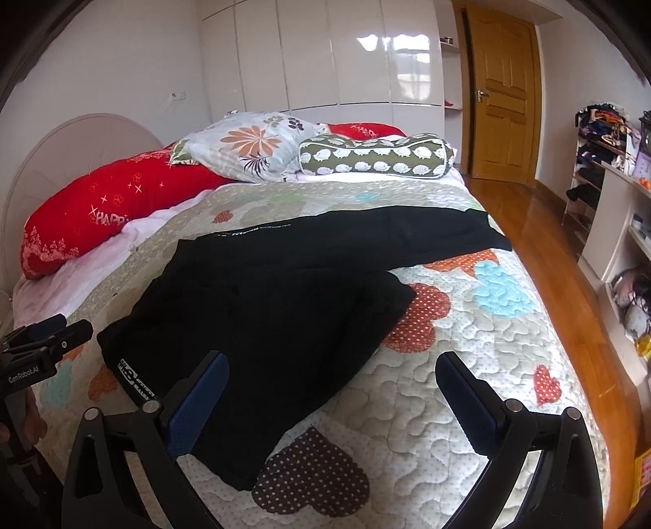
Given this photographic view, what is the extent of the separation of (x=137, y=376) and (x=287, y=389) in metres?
0.17

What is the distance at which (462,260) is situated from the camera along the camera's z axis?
28.2 cm

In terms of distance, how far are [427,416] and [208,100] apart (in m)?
2.78

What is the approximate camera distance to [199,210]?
55.1cm

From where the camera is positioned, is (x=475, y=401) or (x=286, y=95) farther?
(x=286, y=95)

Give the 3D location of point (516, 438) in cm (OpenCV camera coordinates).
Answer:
(5.5, 4.7, 4.7)

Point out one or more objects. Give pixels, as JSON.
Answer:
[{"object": "door", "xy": [505, 94]}]

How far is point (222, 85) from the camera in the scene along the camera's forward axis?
1663mm

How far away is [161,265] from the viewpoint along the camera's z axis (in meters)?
0.38

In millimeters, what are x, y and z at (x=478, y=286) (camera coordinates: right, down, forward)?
(168, 8, 249)

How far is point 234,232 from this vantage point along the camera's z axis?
411 mm

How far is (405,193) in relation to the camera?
48.7 cm

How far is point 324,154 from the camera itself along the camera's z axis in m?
0.61

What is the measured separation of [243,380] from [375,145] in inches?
25.47

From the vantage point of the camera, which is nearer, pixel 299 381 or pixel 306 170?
pixel 299 381

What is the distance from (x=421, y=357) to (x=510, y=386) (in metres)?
0.09

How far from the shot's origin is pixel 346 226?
37.9 centimetres

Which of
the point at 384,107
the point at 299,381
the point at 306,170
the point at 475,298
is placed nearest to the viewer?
the point at 299,381
